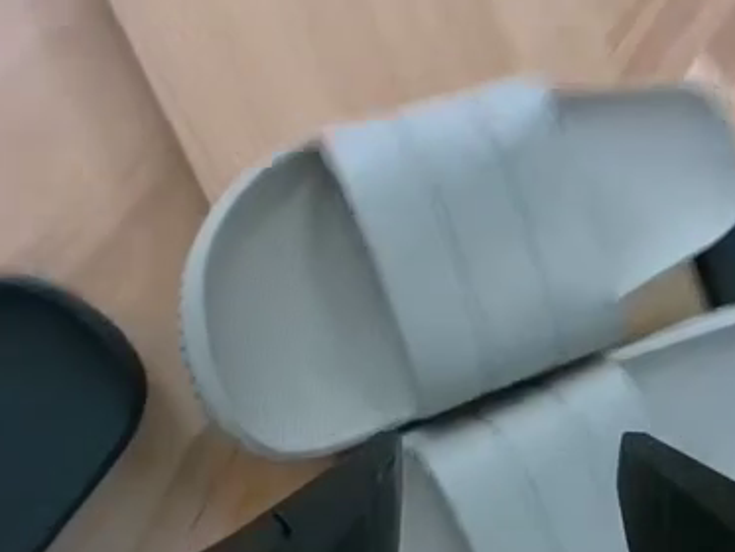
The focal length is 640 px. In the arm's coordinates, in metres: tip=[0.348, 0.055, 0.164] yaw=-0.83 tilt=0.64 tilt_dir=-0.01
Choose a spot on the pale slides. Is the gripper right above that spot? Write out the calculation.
Pale slides: at (481, 290)
Going straight down, the gripper lands at: (298, 438)
Error right in the picture ≈ 0.030 m
Error up in the picture ≈ 0.046 m
Picture right, in the arm's axes = (cos(yaw), sin(yaw)) = (cos(-0.83), sin(-0.83)) = (0.675, -0.738)
Picture up, in the arm's axes = (-sin(yaw), cos(yaw)) = (0.738, 0.675)
Move = error right × picture right + error up × picture up = 0.030 × (0.675, -0.738) + 0.046 × (0.738, 0.675) = (0.054, 0.009) m
New position = tip + move = (0.348, 0.055) + (0.054, 0.009) = (0.402, 0.064) m
Length of the move = √(0.054² + 0.009²) = 0.055 m
Lined up (within 0.02 m)? 0.055 ≥ 0.02, so no
